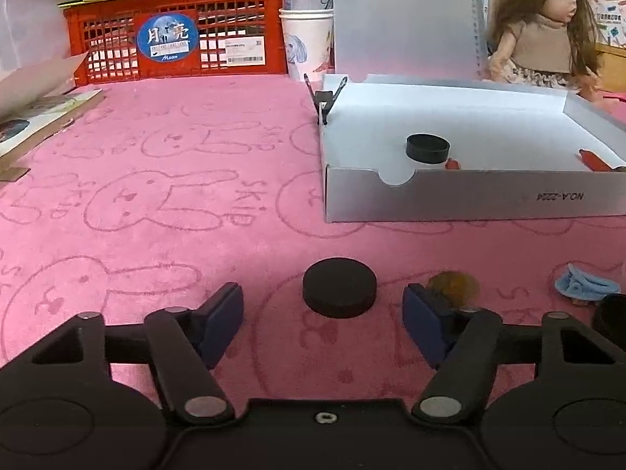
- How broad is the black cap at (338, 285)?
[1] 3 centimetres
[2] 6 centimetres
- 1
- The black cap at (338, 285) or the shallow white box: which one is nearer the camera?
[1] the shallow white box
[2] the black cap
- 2
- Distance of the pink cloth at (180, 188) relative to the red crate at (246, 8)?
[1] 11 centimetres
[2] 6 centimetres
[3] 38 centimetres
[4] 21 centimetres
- 3
